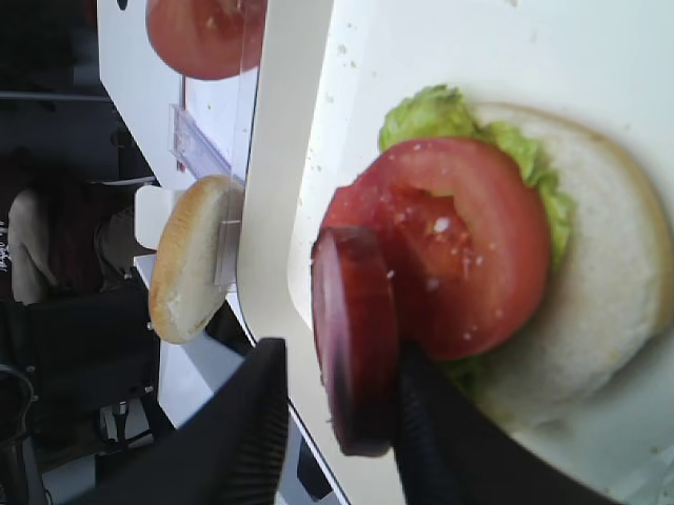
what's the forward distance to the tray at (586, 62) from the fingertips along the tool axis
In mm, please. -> About 25 mm, forward only.
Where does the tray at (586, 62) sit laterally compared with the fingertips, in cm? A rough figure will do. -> Roughly 6 cm to the right.
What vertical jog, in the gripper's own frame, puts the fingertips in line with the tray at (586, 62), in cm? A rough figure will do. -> You'd move 7 cm up.
